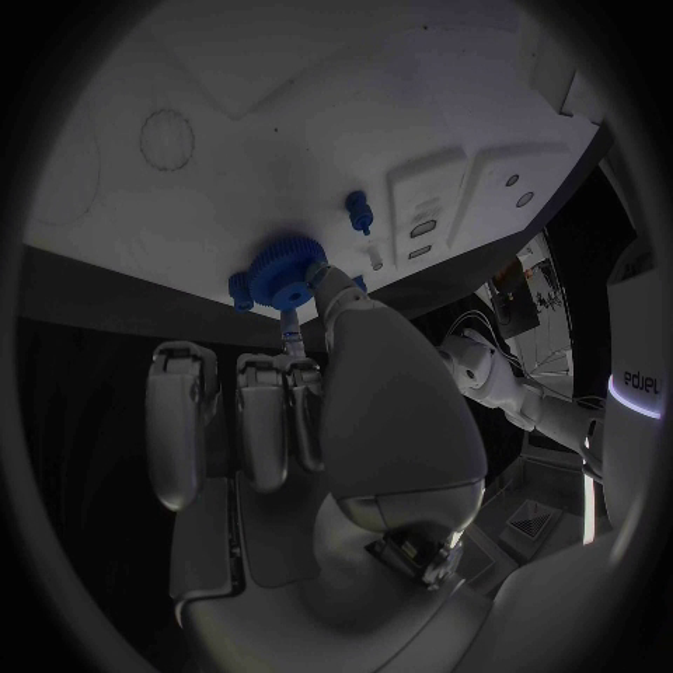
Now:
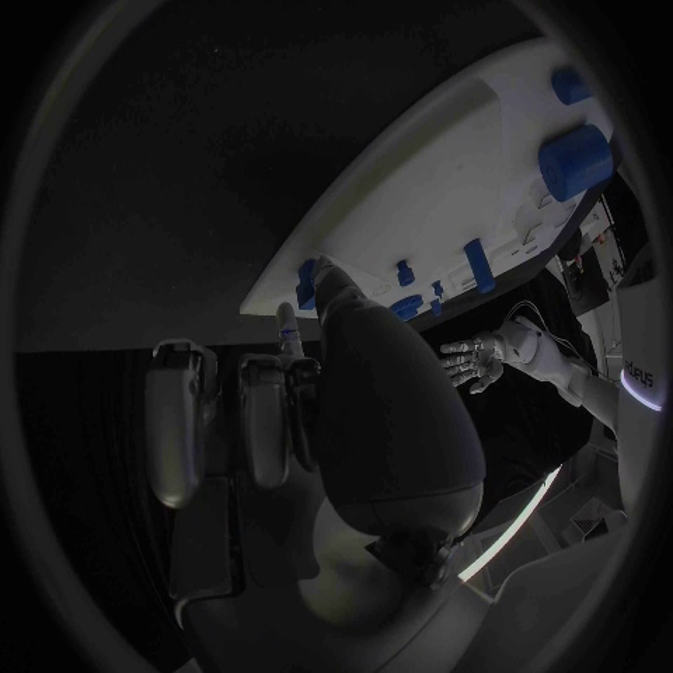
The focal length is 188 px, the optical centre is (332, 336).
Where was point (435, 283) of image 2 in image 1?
[352, 196]
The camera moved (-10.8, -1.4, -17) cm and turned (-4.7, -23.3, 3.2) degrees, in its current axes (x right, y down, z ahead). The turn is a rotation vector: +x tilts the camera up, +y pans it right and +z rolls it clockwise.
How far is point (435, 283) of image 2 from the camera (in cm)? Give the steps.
In image 1: (352, 196)
Lens distortion: too large to triangulate
Depth ≈ 25.3 cm
